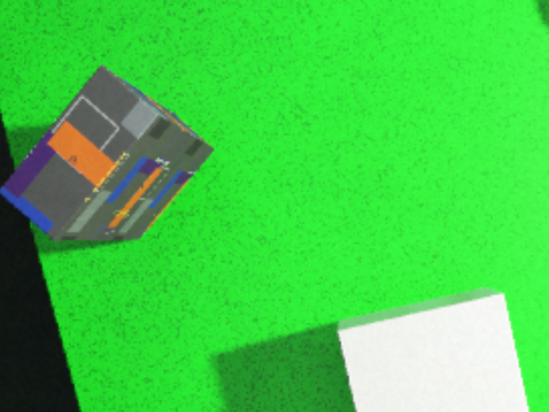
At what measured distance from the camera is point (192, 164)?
61.0cm

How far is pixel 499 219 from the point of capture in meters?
0.616

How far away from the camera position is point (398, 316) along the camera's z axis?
556 millimetres

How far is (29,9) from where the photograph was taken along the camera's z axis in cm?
65.4

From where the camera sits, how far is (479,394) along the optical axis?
0.542 meters

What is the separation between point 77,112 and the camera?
0.462m
